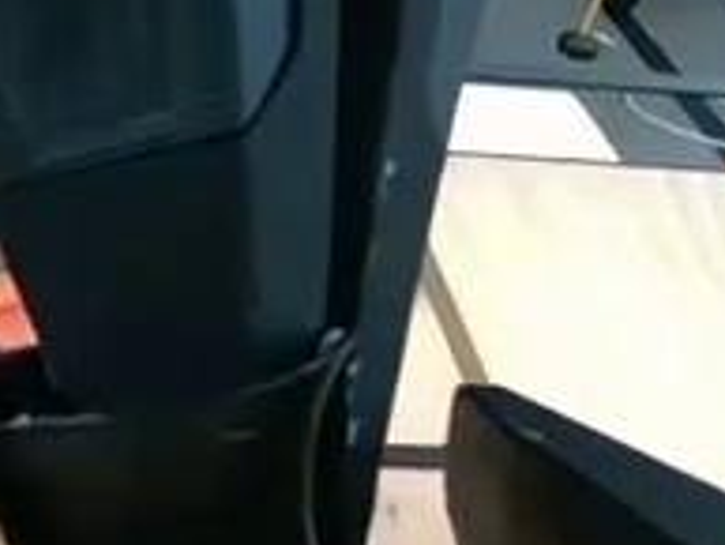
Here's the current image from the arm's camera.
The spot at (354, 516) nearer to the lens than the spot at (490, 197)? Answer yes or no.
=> Yes
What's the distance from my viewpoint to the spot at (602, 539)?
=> 0.084 m
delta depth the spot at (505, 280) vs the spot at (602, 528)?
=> 0.289 m
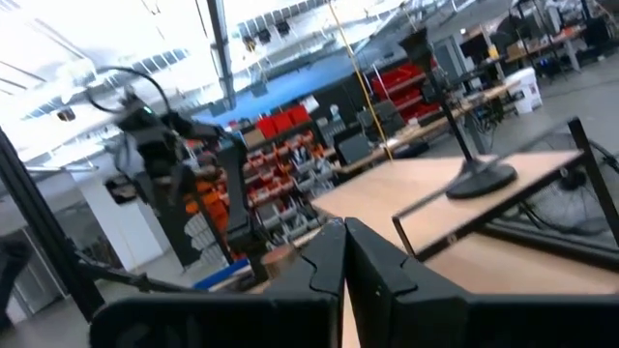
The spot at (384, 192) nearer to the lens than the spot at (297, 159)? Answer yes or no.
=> Yes
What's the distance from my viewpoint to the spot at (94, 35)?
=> 3.164 m
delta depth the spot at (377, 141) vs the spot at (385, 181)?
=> 2.328 m
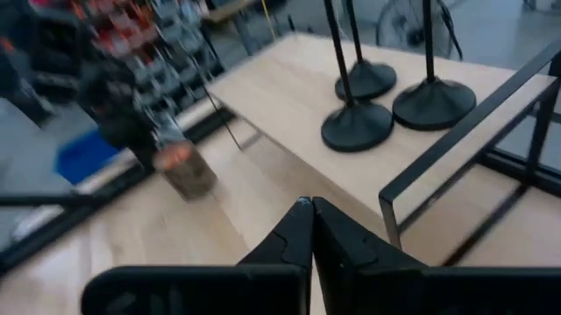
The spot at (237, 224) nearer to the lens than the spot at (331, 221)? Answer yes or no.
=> No
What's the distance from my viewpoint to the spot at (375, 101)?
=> 0.298 m
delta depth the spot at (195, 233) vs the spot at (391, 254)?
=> 0.399 m
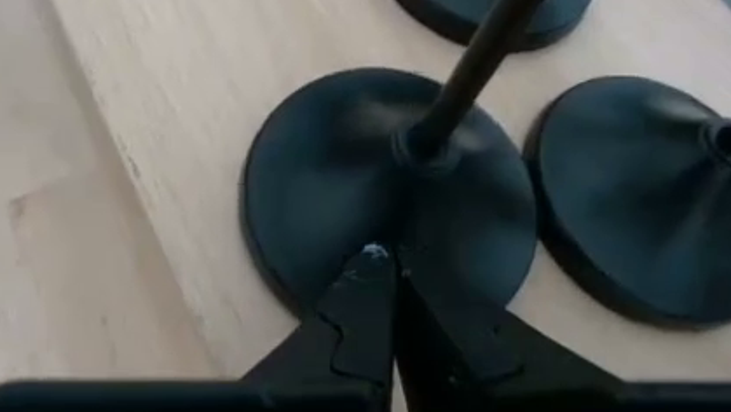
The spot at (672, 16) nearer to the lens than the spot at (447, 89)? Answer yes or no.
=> No
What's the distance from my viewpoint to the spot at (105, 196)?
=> 0.267 m
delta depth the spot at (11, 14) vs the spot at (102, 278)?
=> 0.038 m
